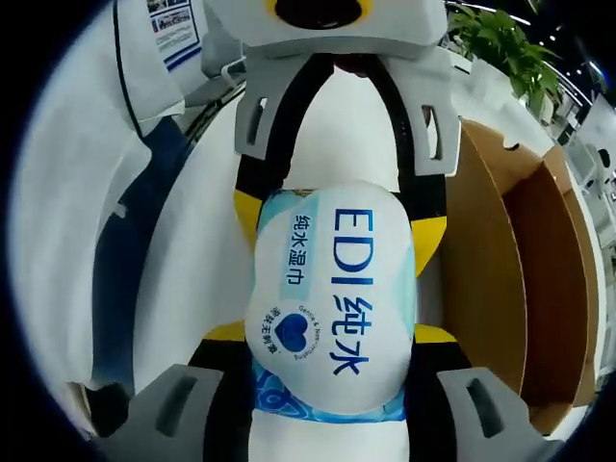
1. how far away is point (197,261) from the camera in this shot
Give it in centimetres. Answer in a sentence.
The estimated depth of point (197,261) from the camera is 16.7 centimeters.
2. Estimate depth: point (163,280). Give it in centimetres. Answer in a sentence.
The z-distance from the camera to point (163,280) is 15.8 centimeters.
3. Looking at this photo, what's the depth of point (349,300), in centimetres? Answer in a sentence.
The camera sees point (349,300) at a depth of 7.2 centimeters.
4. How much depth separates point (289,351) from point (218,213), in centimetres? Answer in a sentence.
The depth offset of point (218,213) relative to point (289,351) is 12.2 centimeters.
